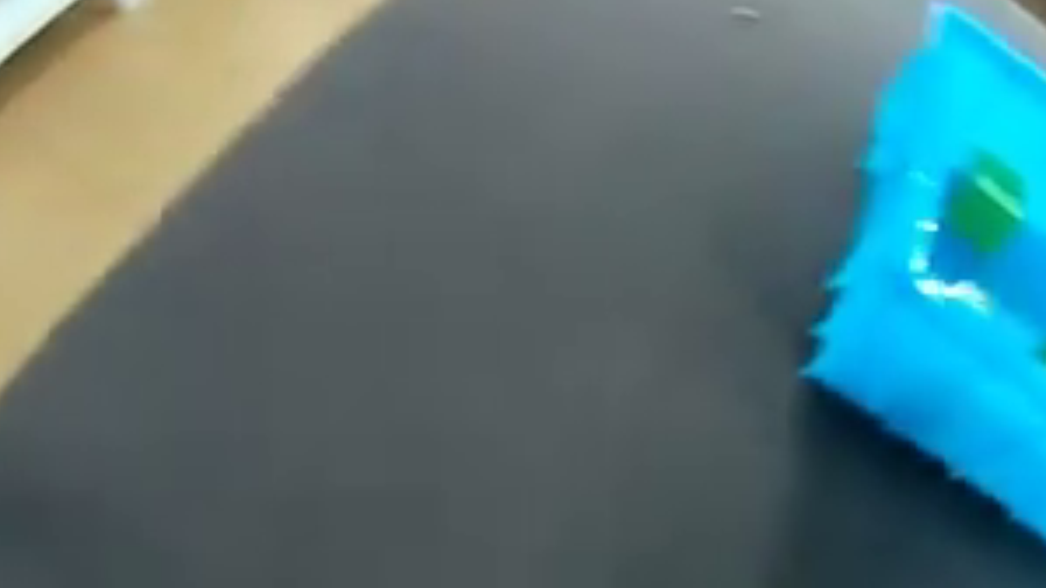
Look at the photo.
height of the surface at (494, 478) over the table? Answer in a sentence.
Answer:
Its height is 0 centimetres.
